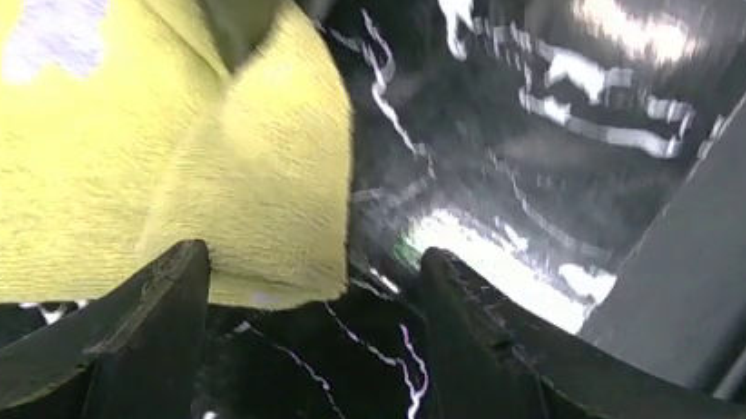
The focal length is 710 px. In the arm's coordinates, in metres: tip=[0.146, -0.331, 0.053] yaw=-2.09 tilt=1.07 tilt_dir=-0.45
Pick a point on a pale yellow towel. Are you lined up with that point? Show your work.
Pale yellow towel: pixel (57, 127)
Spot straight below the gripper: (331, 279)
Gap right in the picture ≈ -0.081 m
Gap up in the picture ≈ 0.043 m
Picture right, in the arm's axes = (cos(yaw), sin(yaw)) = (cos(-2.09), sin(-2.09)) = (-0.496, -0.868)
Picture up, in the arm's axes = (-sin(yaw), cos(yaw)) = (0.868, -0.496)
Move = gap right × picture right + gap up × picture up = -0.081 × (-0.496, -0.868) + 0.043 × (0.868, -0.496) = (0.077, 0.049) m
Goal = tip + move = (0.146, -0.331) + (0.077, 0.049) = (0.223, -0.282) m
Distance to move = √(0.077² + 0.049²) = 0.091 m
Lined up (within 0.02 m)? 0.091 ≥ 0.02, so no
